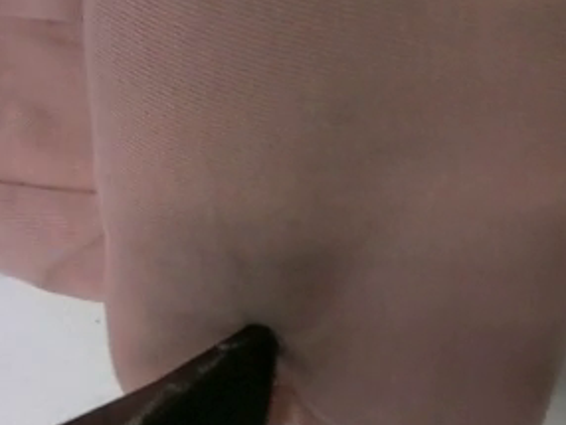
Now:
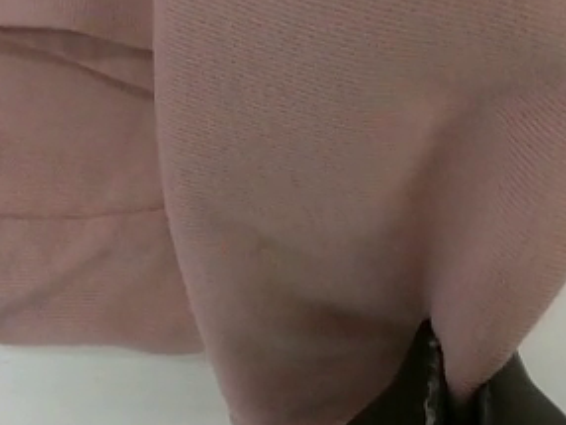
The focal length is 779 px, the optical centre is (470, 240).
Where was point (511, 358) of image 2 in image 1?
on the gripper
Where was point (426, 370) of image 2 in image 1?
on the gripper
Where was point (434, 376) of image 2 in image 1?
on the gripper
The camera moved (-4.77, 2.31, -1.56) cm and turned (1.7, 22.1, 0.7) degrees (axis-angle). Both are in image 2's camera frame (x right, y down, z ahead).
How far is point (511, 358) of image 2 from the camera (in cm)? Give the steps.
Same point in image 1: it moves with the camera, so can't triangulate
Depth ≈ 12.4 cm
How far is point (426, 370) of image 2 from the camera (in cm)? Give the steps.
Same point in image 1: it moves with the camera, so can't triangulate
Depth ≈ 11.6 cm
